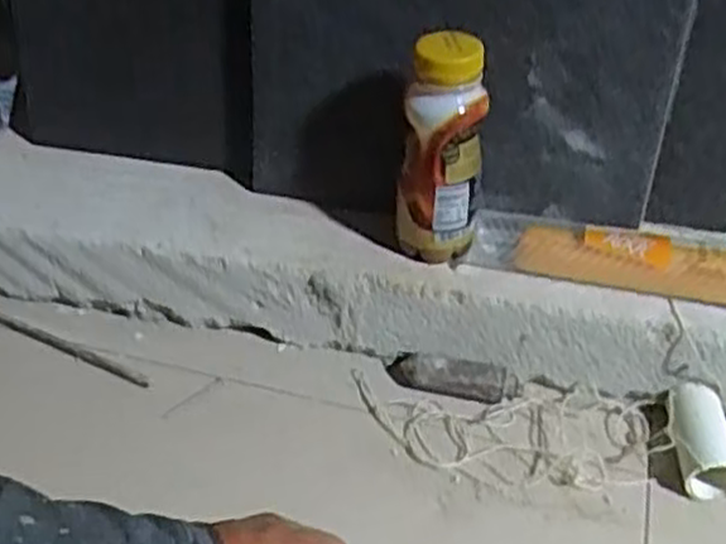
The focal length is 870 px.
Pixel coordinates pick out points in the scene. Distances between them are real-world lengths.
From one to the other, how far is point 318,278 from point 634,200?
0.210 meters

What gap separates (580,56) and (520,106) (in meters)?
0.052

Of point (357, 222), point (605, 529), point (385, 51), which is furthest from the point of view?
point (357, 222)

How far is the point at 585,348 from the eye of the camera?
55.8cm

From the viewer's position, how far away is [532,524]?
0.512 m

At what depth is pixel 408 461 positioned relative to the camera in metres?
0.546

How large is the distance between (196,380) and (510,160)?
264 mm

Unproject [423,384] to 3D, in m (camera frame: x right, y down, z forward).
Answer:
(0.040, 0.075, 0.581)

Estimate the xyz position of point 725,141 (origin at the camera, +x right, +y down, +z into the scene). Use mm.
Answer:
(227, -82, 557)

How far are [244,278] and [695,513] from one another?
1.032ft

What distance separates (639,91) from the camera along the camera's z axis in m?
0.535

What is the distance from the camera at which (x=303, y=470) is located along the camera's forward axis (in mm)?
554

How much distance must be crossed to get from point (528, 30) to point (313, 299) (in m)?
0.220

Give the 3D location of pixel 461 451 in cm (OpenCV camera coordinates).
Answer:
(6.1, 11.2, 54.6)

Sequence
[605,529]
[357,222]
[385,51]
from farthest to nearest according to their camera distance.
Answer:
[357,222] > [385,51] > [605,529]

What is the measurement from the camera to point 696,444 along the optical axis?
21.81 inches

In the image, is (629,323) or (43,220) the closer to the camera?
(629,323)

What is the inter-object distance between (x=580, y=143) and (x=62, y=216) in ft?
1.179

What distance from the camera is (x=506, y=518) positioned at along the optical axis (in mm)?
517

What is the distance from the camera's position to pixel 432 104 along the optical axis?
19.89 inches

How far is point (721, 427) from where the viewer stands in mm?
549

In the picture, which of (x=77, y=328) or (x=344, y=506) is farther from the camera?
(x=77, y=328)

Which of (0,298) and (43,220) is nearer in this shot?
(43,220)
